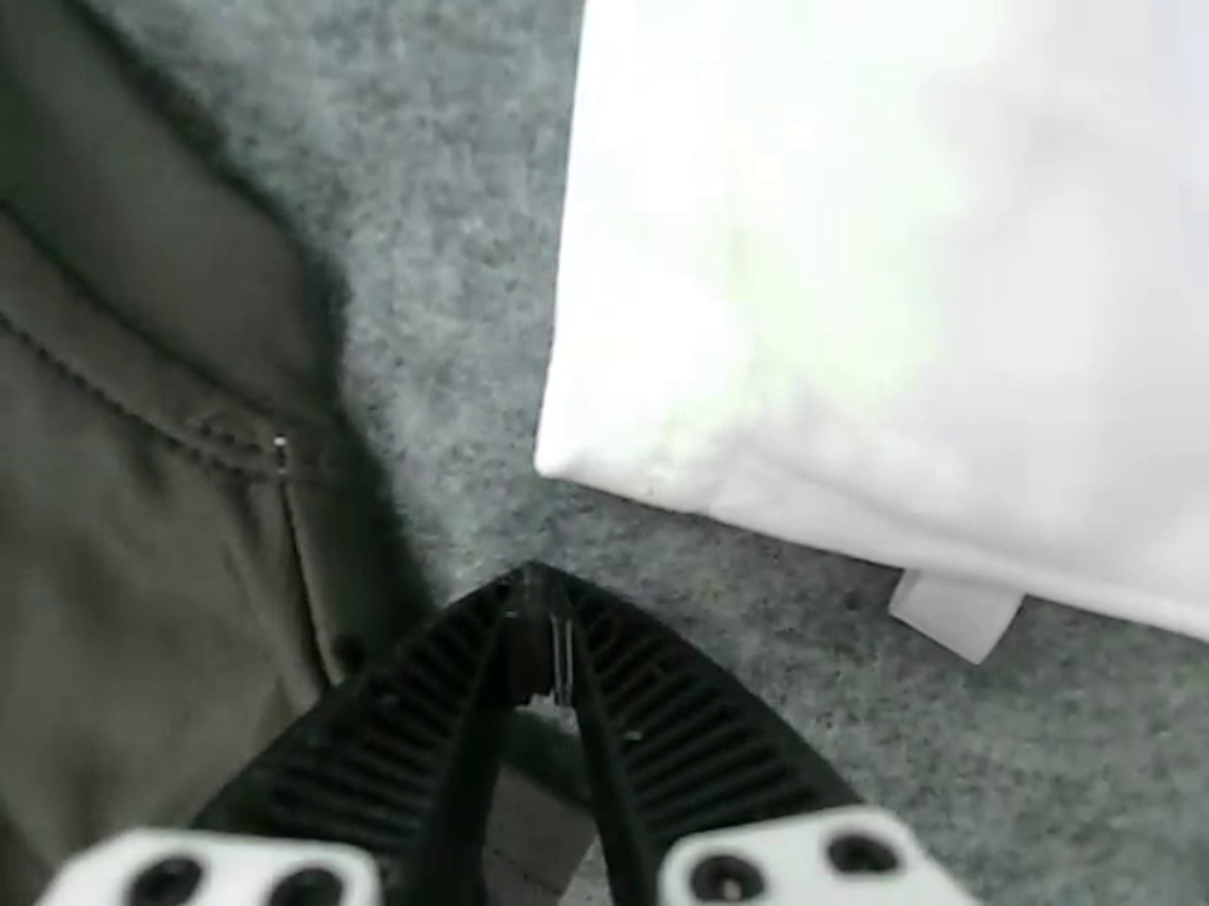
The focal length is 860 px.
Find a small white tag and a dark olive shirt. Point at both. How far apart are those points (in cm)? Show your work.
Small white tag: pixel (954, 614), depth ≈ 11.4 cm
Dark olive shirt: pixel (133, 529), depth ≈ 10.1 cm
Difference across the image ≈ 10.3 cm
Depth difference = 11.4 - 10.1 = 1.3 cm
Total distance = √(difference across the image² + depth difference²) = √(10.3² + 1.3²) = 10.4 cm
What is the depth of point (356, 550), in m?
0.105
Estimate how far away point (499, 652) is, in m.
0.108
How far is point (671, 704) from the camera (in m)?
0.096
